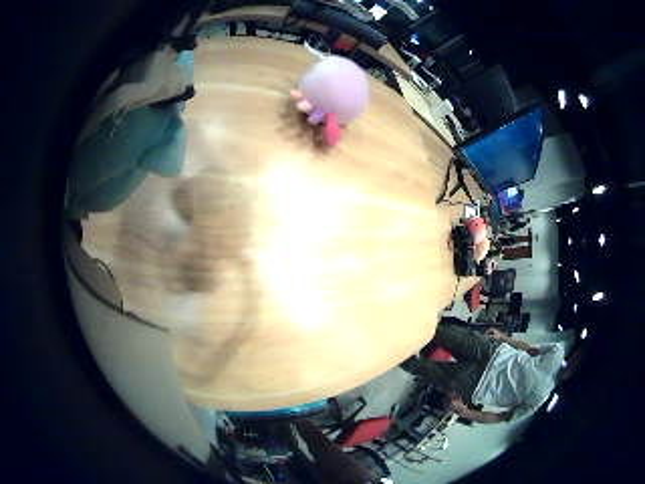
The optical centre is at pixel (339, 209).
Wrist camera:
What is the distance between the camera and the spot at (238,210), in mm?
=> 147 millimetres or so.
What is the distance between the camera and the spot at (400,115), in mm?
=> 348 millimetres or so.
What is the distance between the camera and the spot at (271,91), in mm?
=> 180 millimetres or so.
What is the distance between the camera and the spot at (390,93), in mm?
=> 357 millimetres or so.
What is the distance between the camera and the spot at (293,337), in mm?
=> 150 millimetres or so.
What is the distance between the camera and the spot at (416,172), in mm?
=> 324 millimetres or so.
